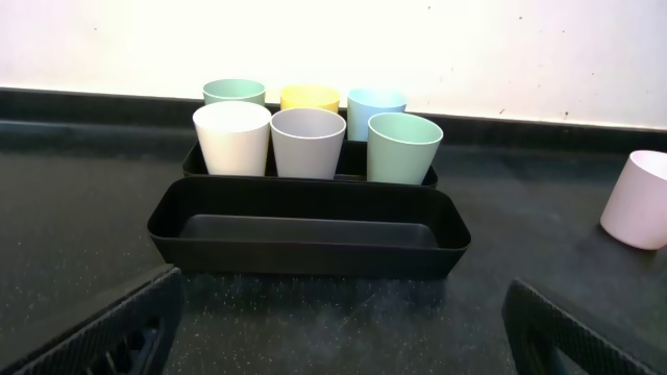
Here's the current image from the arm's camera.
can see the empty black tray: yes
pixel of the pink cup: (641, 200)
